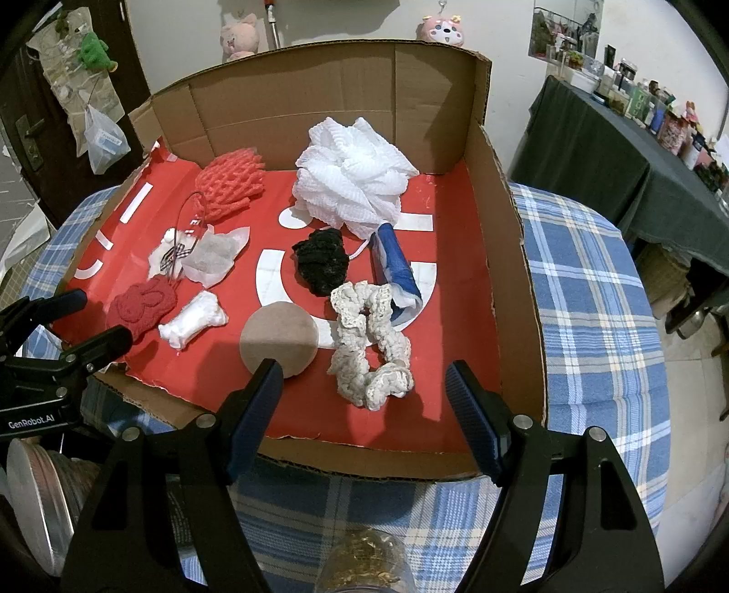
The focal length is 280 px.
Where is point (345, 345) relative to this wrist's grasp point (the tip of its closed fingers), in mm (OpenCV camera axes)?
(-10, -6, 24)

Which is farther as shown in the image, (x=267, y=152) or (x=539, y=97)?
(x=539, y=97)

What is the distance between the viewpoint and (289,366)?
16.0 cm

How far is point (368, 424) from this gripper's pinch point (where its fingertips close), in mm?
42

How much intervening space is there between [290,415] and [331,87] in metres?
0.26

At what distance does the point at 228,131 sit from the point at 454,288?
0.28 metres

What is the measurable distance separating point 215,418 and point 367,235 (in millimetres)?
175

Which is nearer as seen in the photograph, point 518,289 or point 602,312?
point 518,289

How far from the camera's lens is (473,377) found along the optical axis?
93mm

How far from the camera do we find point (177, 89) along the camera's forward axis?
0.20m

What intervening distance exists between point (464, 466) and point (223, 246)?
218 mm

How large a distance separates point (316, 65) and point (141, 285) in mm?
239

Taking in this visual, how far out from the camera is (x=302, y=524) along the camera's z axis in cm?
11.6

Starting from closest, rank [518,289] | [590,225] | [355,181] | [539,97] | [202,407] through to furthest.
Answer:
[518,289] → [202,407] → [355,181] → [590,225] → [539,97]

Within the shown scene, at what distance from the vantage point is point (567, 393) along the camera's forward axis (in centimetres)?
14.4

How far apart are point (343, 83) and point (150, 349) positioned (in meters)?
0.28

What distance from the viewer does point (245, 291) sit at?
0.659 ft

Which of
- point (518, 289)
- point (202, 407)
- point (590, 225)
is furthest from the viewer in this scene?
point (590, 225)

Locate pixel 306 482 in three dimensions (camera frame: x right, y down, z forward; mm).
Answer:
(-31, 109, 131)

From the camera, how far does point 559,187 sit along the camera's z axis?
723mm

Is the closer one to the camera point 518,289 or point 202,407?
point 518,289

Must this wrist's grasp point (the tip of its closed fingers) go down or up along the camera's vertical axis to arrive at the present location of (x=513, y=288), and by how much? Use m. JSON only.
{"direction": "up", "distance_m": 0.038}

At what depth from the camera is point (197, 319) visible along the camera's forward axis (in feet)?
0.54

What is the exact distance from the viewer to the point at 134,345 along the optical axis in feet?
0.56

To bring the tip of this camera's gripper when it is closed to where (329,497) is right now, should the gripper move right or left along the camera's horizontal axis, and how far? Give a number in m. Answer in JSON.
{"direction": "left", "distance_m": 0.019}

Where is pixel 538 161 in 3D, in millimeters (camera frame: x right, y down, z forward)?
(686, -503, 849)

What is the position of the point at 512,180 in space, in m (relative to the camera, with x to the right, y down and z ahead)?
(0.698, -0.510, 1.098)
